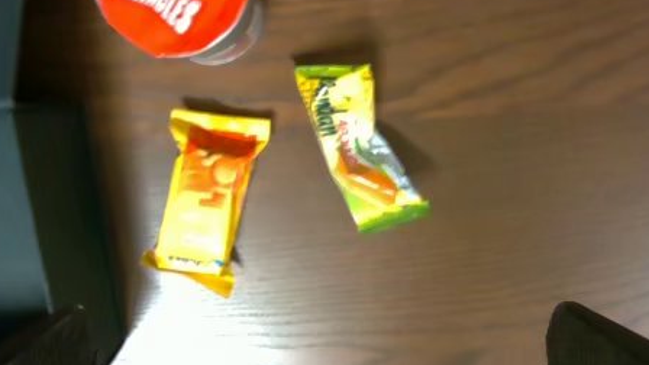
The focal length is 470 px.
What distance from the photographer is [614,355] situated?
75mm

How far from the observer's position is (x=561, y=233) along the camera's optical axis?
35.2cm

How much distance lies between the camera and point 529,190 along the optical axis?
0.344 m

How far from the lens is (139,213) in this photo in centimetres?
33.4

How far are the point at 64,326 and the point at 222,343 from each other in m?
0.290

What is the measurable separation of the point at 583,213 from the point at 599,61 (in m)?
0.110

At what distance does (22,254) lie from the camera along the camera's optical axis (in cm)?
33.4

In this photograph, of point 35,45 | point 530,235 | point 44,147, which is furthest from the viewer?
point 530,235

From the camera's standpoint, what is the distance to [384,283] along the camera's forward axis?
35.3 cm

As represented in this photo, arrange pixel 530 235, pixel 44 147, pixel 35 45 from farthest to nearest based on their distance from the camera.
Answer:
1. pixel 530 235
2. pixel 35 45
3. pixel 44 147

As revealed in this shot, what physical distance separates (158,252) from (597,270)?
12.59 inches

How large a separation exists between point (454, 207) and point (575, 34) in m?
0.146

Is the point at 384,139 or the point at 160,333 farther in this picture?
the point at 160,333

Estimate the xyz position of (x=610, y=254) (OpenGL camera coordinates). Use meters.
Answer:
(0.215, -0.054, -0.357)

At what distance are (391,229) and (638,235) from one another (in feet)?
0.609

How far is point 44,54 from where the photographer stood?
309 millimetres

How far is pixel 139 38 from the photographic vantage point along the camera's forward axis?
0.215 meters

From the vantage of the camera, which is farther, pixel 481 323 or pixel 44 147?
pixel 481 323

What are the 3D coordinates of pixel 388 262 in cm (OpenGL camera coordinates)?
(4.7, -5.9, -35.0)

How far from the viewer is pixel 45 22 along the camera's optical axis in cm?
30.5

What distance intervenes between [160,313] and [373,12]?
0.266 m

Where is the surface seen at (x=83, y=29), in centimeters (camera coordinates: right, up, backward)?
(-16.2, 10.3, -30.7)
